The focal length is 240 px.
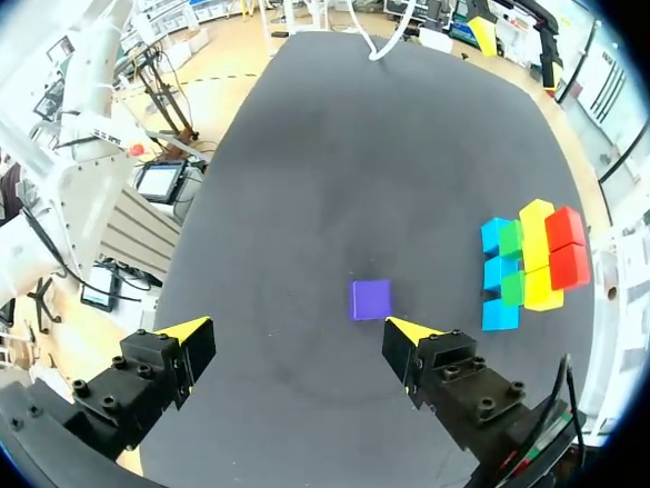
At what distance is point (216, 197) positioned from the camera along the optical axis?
239 millimetres

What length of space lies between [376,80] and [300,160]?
0.22 metres

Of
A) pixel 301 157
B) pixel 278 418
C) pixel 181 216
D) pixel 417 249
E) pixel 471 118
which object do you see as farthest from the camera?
pixel 181 216

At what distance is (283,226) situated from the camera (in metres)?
0.23

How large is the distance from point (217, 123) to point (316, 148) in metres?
1.43

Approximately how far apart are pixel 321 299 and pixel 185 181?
0.81 metres

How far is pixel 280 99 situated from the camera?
293mm

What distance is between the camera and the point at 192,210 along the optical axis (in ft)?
0.77

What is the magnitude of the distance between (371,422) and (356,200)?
21.9 cm

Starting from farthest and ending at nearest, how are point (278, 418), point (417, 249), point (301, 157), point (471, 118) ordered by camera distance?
point (471, 118) → point (301, 157) → point (417, 249) → point (278, 418)

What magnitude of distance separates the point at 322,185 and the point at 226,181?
4.35 inches

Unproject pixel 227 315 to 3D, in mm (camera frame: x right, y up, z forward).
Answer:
(-90, -67, 198)

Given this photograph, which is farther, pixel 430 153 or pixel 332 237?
pixel 430 153

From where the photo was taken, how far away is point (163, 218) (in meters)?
0.51

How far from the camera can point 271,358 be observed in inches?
7.33

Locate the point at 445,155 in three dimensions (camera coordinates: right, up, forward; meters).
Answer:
(0.157, 0.113, 0.261)

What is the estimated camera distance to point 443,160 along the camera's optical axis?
0.844 feet

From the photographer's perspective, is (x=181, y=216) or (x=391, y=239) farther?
(x=181, y=216)

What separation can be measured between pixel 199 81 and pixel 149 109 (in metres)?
0.55

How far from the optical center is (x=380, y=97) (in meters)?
0.30

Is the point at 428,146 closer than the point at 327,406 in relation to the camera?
No

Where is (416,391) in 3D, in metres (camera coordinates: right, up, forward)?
(0.034, -0.054, 0.069)

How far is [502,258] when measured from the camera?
0.19 m
